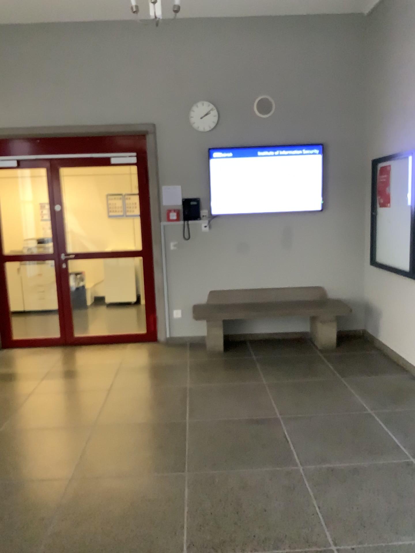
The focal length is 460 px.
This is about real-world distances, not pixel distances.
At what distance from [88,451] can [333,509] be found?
5.17 feet

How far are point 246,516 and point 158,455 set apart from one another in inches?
30.9

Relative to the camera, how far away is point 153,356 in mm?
4965

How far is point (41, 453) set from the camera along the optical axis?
10.0ft

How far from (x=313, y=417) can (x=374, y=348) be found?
1.62 metres

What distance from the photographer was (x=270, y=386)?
13.2ft

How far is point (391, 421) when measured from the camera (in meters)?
3.32

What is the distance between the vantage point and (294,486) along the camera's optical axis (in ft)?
8.59

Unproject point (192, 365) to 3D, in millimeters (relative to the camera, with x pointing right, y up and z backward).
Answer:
(-143, -952, -4660)

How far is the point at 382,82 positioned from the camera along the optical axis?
471cm

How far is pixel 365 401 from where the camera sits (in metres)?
3.65

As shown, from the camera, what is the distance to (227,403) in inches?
146

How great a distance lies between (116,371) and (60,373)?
0.54 metres

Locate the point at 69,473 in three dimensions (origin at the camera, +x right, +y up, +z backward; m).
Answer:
(-0.83, -1.23, -2.82)

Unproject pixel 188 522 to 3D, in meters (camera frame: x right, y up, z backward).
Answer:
(-0.09, -1.29, -2.37)

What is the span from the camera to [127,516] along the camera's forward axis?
7.94 feet
